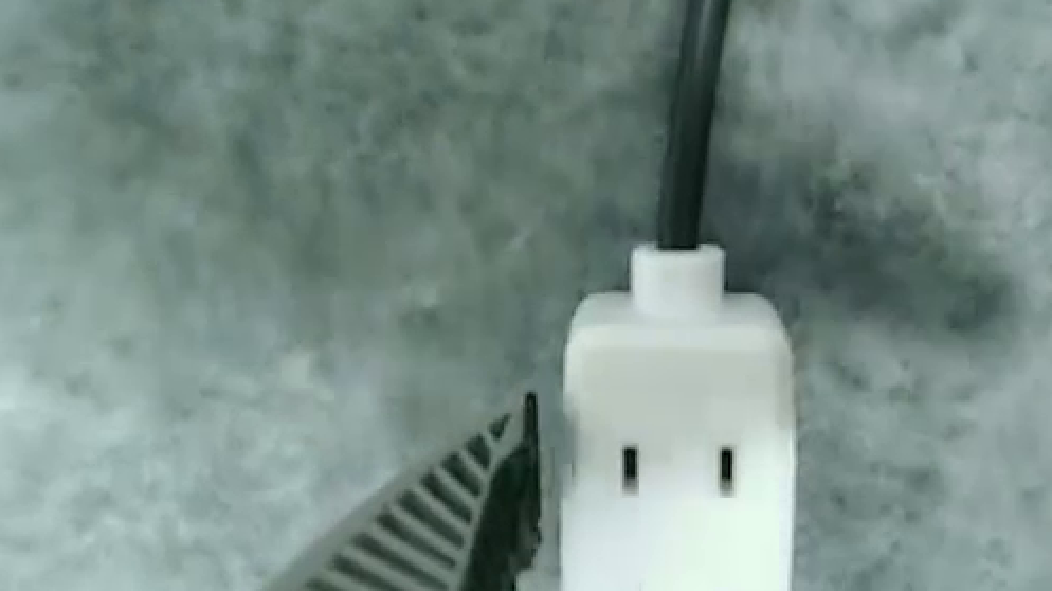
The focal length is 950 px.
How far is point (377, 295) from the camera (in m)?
0.139
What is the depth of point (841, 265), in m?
0.135
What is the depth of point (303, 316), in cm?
14.0
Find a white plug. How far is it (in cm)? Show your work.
Location: (678, 367)
Edges: (572, 461), (794, 461)
Apparent span = 794 - 572 = 222 px
True span ≈ 2.8 cm
Distance = focal length × true span / apparent span = 950 × 2.8 / 222 = 12.0 cm
